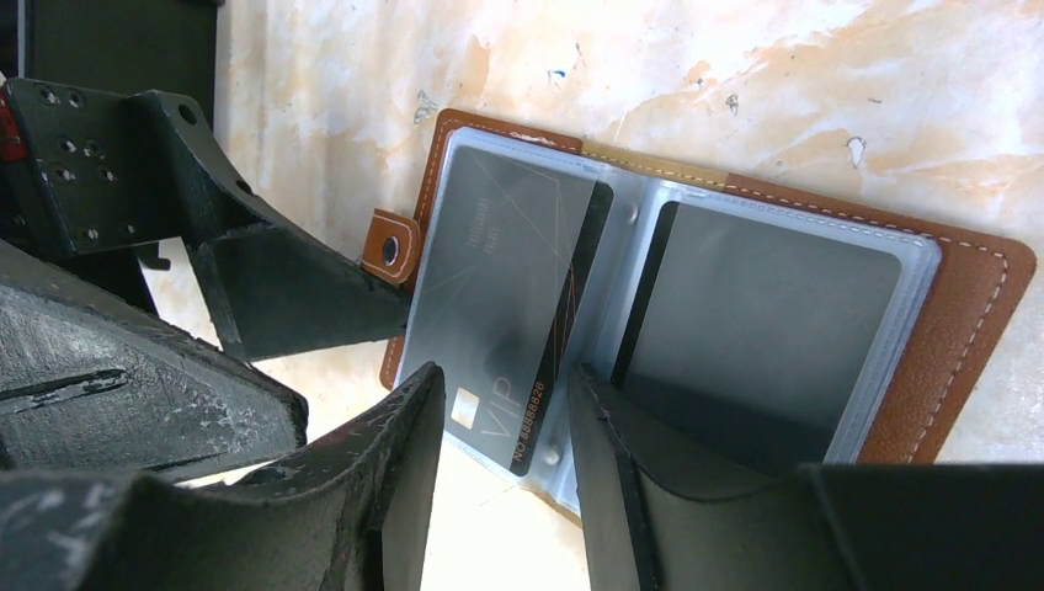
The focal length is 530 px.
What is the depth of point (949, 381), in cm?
10.5
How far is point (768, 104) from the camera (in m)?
0.125
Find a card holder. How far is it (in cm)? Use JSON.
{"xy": [965, 289], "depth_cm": 10.3}
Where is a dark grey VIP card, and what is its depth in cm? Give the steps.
Position in the image: (512, 240)
Endpoints: (452, 433), (535, 166)
Size in pixels = sqrt((535 - 452)**2 + (433 - 166)**2) = 280 px
Real size ~ 8.6 cm
Distance from the camera = focal length * real size / size in pixels = 530 * 8.6 / 280 = 16.3 cm
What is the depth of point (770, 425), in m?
0.117
